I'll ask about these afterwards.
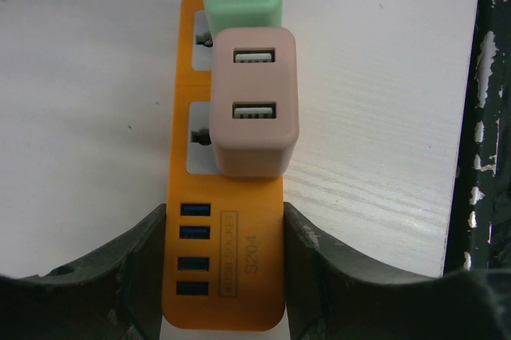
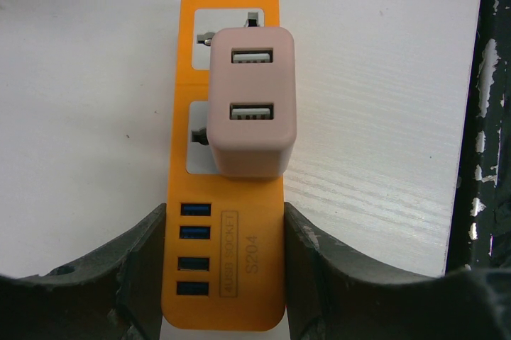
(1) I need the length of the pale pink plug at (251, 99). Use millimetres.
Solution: 48
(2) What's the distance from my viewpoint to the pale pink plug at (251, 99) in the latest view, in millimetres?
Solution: 87
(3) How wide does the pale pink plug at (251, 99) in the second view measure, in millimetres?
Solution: 25
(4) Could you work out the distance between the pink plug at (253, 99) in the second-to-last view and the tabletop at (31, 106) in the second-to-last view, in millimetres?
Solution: 156
